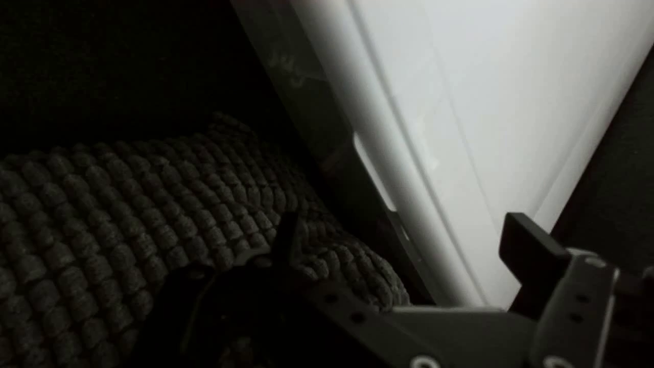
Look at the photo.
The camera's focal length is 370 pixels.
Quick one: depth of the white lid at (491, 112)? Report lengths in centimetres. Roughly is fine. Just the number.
26

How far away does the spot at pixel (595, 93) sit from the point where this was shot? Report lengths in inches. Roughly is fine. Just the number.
15

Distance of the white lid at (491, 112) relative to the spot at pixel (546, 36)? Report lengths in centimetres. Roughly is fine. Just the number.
10

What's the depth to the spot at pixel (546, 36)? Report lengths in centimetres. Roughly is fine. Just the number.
30

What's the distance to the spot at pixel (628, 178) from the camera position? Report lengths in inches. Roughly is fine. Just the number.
15

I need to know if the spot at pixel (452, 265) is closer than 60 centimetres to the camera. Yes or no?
Yes.

